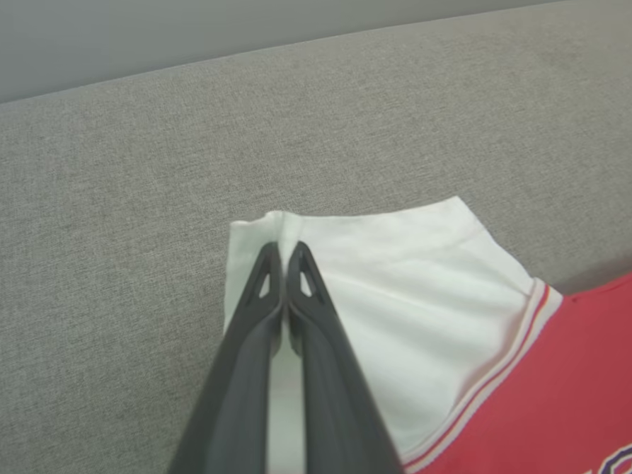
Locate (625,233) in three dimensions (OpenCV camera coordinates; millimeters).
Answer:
(207, -3, 251)

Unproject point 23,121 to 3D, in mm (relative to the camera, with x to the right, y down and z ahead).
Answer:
(-185, -74, 191)

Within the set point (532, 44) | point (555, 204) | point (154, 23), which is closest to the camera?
point (555, 204)

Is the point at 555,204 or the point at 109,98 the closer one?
the point at 109,98

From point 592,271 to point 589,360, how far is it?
5.6cm

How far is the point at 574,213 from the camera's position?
24.6 cm

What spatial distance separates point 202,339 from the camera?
0.540 ft

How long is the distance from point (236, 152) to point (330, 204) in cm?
6.6

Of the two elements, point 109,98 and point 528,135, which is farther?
point 528,135

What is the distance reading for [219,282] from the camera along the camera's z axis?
176 millimetres

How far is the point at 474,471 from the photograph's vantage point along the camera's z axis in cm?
17.3

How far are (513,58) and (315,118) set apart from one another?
0.20 m

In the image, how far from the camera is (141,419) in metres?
0.15

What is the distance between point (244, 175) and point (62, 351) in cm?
13.2

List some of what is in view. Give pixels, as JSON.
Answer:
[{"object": "cloth", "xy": [283, 249]}]

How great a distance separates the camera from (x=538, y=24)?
347 mm

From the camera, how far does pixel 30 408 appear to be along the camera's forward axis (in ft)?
0.45

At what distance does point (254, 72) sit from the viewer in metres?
0.24
